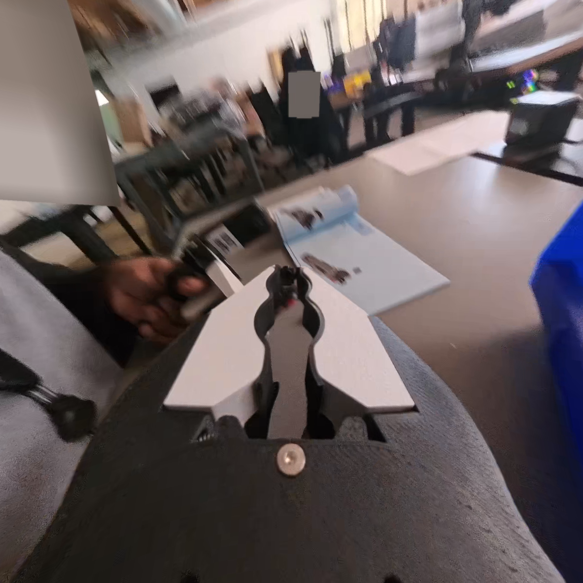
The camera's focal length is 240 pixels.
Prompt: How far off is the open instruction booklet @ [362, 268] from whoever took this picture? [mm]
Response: 296 mm

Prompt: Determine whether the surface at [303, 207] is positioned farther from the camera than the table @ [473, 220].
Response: yes

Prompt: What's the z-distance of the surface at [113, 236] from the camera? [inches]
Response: 140.7 in

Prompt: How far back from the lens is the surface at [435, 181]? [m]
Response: 0.400 m

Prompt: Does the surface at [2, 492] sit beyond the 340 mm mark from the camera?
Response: no

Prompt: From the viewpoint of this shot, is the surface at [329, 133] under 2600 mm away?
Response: yes

